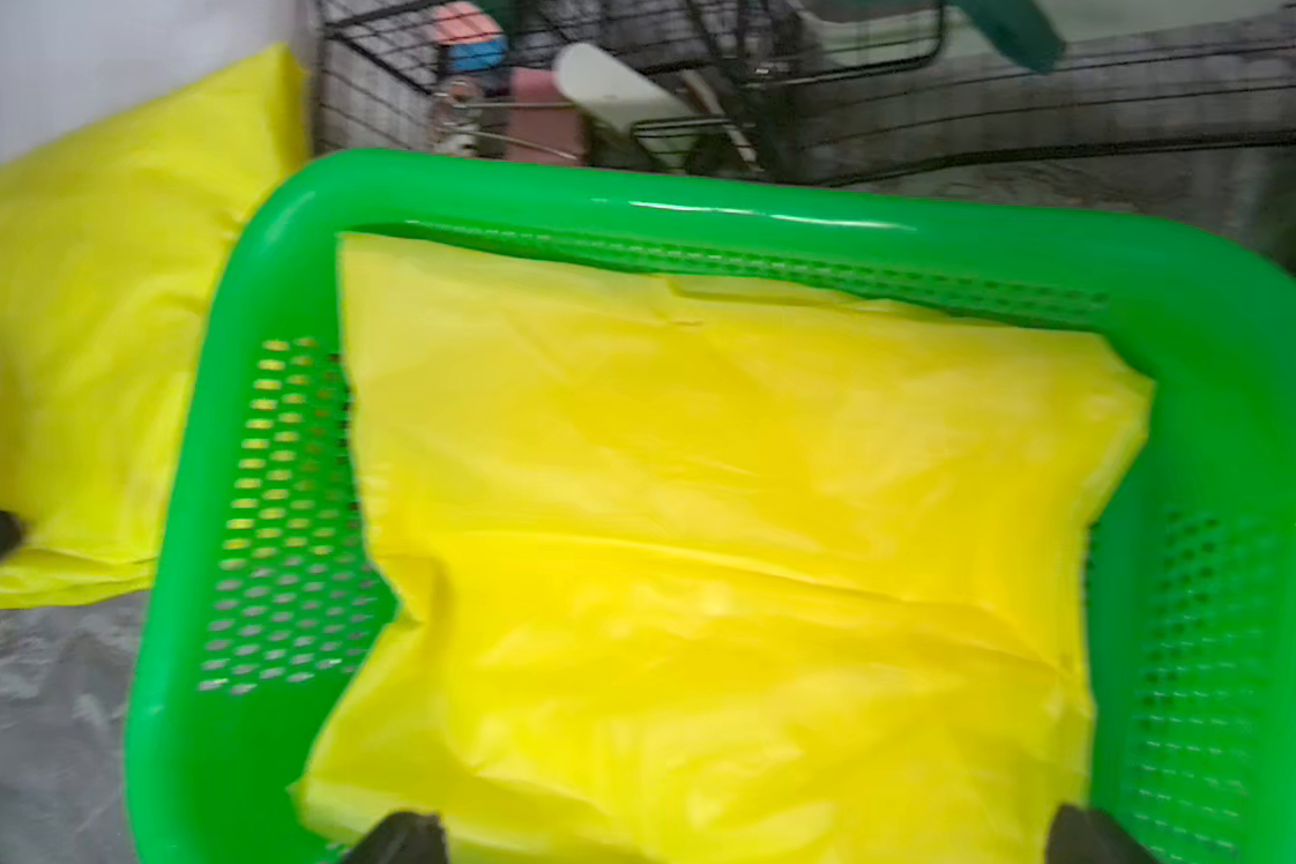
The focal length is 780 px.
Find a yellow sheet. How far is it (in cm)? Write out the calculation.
Pixel: (722, 685)
Opposite edges: (396, 618), (1092, 722)
Size in pixels = √((1092 − 396)² + (722 − 618)²) = 704 px
Physical size ≈ 25.8 cm
Depth = focal length × physical size / size in pixels = 780 × 25.8 / 704 = 28.6 cm
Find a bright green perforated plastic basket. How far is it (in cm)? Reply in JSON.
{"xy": [1246, 530], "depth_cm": 21.1}
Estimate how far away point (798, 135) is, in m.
0.330
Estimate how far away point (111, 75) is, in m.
0.409
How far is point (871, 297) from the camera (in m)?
0.243
